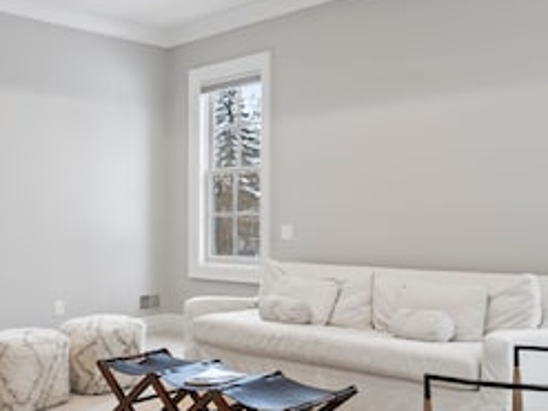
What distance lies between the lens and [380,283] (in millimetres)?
4671

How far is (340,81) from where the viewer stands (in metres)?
5.47

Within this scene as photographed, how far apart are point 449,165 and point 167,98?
3254 mm

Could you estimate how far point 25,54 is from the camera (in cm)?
593

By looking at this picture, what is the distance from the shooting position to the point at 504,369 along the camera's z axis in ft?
11.1

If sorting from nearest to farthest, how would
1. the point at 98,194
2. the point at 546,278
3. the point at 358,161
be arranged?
the point at 546,278 → the point at 358,161 → the point at 98,194

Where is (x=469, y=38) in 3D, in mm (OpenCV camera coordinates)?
(1306, -1111, 4688)

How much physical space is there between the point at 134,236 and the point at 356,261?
238cm

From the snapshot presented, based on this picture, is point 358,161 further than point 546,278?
Yes

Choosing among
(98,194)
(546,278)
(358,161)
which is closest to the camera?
(546,278)

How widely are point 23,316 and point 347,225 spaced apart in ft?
9.16

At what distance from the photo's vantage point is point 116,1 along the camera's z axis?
597 cm

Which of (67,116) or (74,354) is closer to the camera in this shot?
(74,354)

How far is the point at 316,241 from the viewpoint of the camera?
5.63 meters

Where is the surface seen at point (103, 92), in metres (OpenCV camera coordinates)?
(-1.57, -1.04, 6.47)

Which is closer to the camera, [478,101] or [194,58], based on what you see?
[478,101]

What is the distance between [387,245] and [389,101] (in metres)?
1.06

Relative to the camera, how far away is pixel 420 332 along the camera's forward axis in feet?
13.1

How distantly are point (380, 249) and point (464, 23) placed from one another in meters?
1.69

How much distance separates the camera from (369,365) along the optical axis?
3.89 m

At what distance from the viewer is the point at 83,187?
20.7 ft

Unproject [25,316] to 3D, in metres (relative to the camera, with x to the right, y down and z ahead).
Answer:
(-2.07, 0.93, 5.86)

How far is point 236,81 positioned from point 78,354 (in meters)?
2.98
